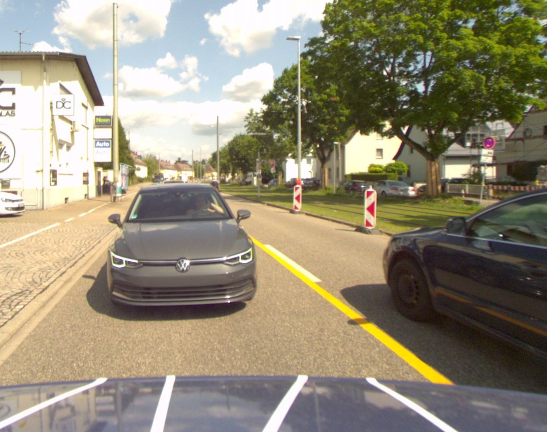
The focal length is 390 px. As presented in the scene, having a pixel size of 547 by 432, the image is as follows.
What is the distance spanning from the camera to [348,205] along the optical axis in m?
25.4

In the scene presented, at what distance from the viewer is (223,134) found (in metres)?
52.2

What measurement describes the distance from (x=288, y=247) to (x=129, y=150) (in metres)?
66.7

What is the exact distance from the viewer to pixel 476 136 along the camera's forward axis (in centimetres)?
4895

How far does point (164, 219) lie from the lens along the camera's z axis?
7.09 metres

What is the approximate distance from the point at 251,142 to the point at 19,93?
56600 mm

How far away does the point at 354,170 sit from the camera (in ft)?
213

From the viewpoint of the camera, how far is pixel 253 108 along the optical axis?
189 ft

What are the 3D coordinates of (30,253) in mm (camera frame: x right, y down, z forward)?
(-5205, 873, 7459)

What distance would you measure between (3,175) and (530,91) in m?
29.1

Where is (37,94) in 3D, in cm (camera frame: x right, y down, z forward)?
(-1082, -557, 1552)

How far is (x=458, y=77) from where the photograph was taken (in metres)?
22.8

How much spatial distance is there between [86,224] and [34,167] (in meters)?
5.92

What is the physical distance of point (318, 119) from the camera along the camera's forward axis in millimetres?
43192

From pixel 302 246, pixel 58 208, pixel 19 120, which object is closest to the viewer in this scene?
pixel 302 246

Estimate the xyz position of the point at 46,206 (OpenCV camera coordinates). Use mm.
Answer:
(-10439, -340, 16060)

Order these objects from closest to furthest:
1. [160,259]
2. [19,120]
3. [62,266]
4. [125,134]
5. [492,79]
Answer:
[160,259] → [62,266] → [19,120] → [492,79] → [125,134]

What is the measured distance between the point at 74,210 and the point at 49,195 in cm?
138

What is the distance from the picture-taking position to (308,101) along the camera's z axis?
4213 centimetres

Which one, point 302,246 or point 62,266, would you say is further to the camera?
point 302,246

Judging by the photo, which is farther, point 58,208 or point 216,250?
point 58,208

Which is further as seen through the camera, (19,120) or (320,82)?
(320,82)

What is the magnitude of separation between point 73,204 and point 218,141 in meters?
33.6
